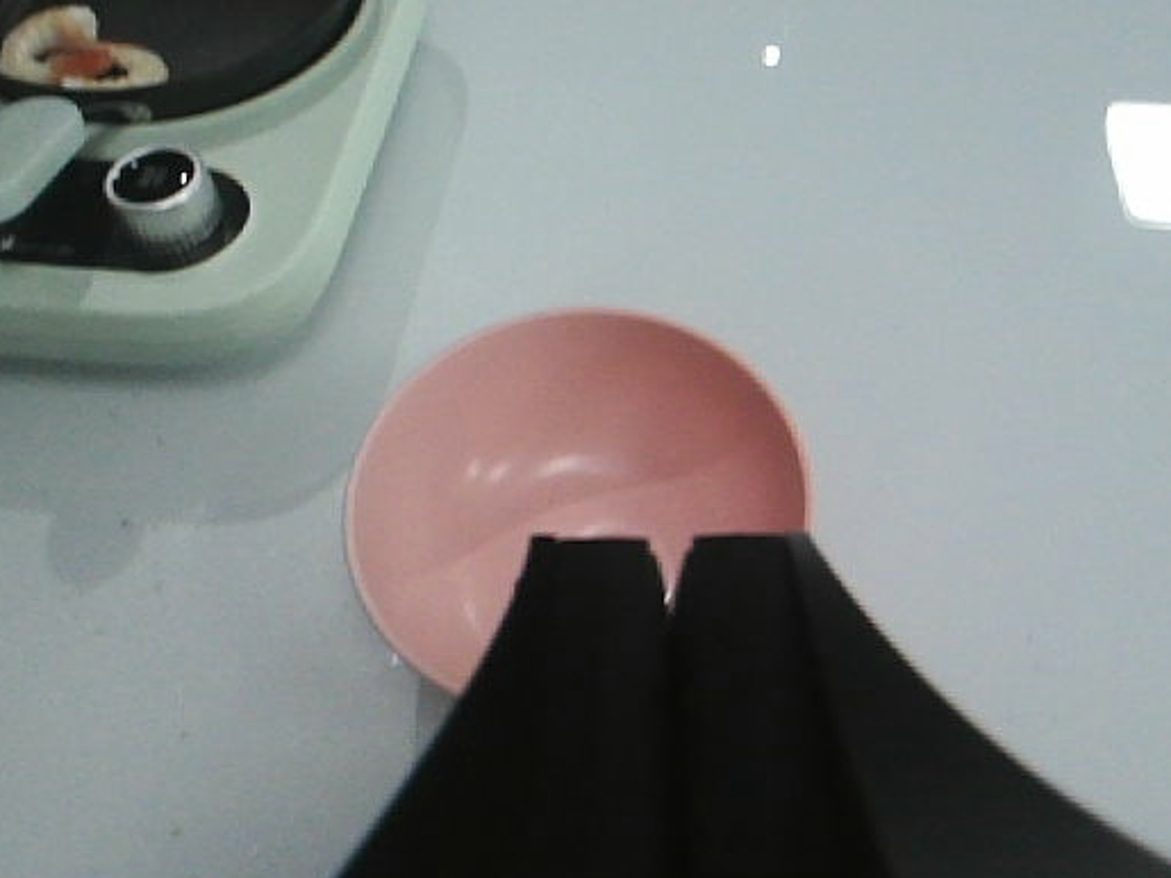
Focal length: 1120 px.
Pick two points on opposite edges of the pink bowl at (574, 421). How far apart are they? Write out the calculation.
Real size ≈ 13.7 cm
Edges: (350, 567), (756, 378)
Size in the image = sqrt((756 - 350)^2 + (567 - 378)^2) = 448 px
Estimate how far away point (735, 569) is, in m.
0.105
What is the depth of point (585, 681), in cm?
8.7
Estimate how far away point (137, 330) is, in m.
0.372
